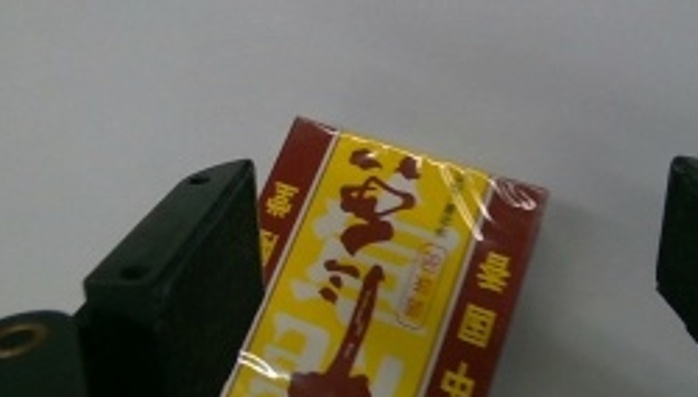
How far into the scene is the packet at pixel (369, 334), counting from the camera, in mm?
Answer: 126 mm
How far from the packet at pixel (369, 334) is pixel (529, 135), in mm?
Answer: 70 mm
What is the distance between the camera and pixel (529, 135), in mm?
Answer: 158 mm
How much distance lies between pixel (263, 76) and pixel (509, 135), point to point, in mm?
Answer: 74 mm
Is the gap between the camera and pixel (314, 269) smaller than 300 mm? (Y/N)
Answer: Y
